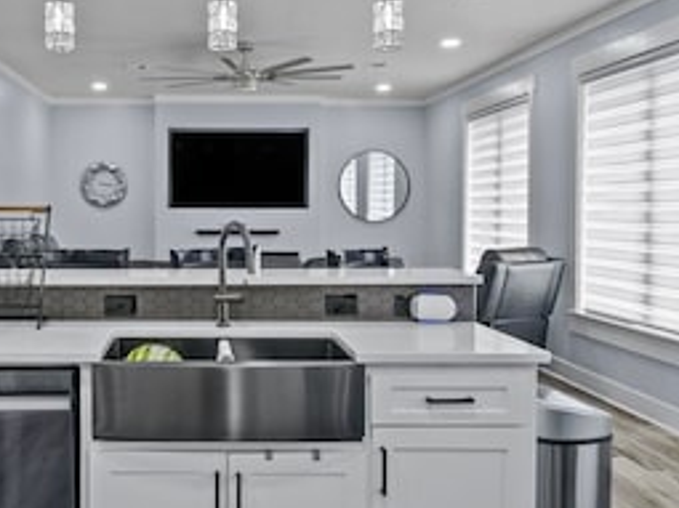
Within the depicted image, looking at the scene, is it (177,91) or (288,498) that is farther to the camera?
(177,91)

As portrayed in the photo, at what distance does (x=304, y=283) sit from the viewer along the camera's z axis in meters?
2.99

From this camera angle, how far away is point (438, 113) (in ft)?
30.2

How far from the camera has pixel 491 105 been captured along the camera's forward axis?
7.54 meters

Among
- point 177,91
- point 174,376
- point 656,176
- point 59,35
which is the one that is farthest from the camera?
point 177,91

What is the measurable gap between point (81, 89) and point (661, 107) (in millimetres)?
5581

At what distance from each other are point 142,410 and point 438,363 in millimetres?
861

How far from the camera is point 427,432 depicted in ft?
7.90

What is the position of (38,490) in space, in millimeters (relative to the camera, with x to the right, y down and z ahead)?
(-864, 677, 2211)

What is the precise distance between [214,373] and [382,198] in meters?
7.41

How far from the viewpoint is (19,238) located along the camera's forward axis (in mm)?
2767

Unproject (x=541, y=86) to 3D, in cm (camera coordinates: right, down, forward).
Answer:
(154, -133, 655)

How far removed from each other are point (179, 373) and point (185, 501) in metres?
0.37

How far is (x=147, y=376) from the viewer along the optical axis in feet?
7.34

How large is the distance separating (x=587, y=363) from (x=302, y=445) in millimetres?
3966

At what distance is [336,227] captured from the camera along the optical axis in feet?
30.5

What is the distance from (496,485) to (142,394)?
105 centimetres

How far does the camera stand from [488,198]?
791cm

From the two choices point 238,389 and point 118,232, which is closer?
point 238,389

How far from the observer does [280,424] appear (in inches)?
91.2

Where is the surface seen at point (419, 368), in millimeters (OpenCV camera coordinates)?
(214, 327, 2397)

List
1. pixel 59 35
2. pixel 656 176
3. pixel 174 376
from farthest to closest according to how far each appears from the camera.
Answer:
pixel 656 176, pixel 59 35, pixel 174 376

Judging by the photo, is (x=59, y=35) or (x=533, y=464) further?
(x=59, y=35)
